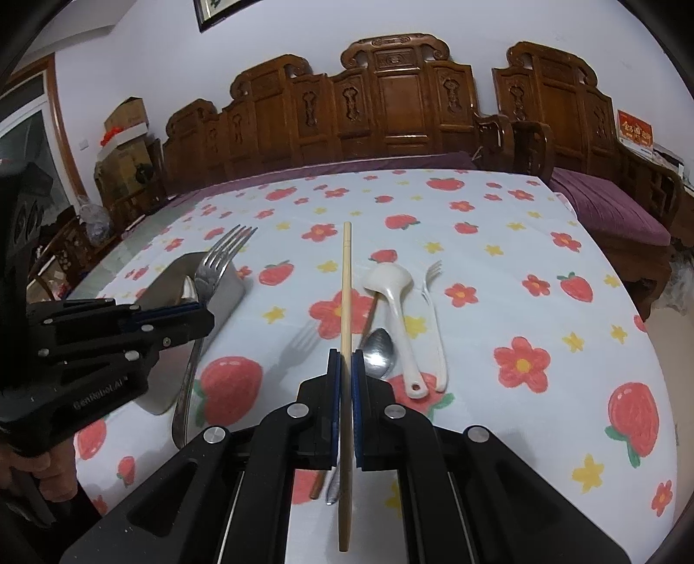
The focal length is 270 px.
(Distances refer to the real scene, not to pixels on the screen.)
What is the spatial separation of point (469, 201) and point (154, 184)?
2.12 meters

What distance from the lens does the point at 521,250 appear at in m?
0.29

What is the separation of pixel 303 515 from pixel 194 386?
167 millimetres

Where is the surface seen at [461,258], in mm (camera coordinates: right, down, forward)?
(140, -41, 301)

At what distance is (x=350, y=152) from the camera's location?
1179mm

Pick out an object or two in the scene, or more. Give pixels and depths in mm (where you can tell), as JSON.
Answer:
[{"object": "purple cushioned bench", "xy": [607, 203]}, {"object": "metal spoon", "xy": [378, 352], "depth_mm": 211}, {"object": "light wooden chopstick", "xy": [345, 286], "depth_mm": 150}, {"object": "white plastic fork", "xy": [433, 313], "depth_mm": 245}, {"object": "white spoon", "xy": [394, 303], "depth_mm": 251}]

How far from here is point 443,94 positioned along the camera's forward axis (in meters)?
0.90

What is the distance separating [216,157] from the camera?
1413mm

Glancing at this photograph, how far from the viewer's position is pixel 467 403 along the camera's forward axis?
17.3 centimetres

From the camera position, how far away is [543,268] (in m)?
0.26

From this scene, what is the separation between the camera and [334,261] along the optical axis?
0.34 m

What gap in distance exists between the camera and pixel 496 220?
355mm

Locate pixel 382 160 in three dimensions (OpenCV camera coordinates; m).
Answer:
(0.163, -0.580, 1.070)

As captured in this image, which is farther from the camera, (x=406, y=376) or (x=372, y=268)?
(x=372, y=268)

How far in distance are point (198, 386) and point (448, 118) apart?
1.29 m

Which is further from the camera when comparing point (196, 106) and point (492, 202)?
point (196, 106)

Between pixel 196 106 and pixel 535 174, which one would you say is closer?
pixel 535 174

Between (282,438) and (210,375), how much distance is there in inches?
8.32
